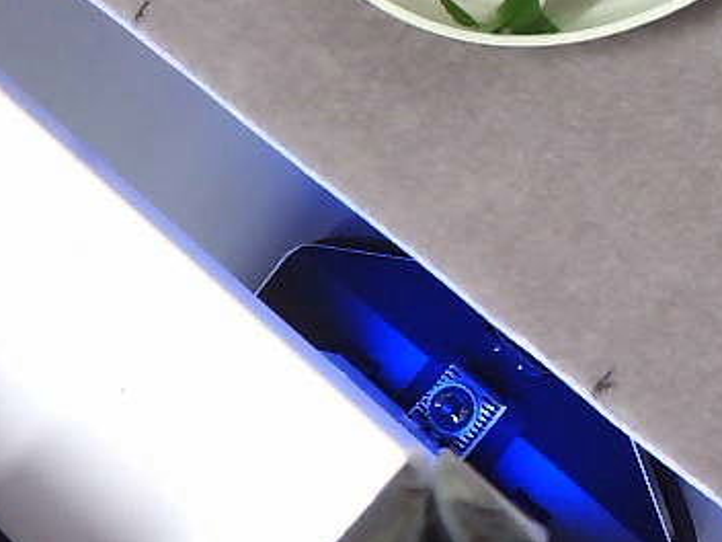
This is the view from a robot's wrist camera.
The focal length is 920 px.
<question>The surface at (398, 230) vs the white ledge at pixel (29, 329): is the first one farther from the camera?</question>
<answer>No</answer>
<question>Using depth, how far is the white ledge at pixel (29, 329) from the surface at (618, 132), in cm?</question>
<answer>23.6 centimeters</answer>
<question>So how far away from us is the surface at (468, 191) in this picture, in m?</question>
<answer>0.312 meters</answer>
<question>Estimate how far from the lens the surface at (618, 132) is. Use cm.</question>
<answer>29.6 centimeters</answer>
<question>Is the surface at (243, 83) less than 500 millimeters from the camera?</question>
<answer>Yes</answer>
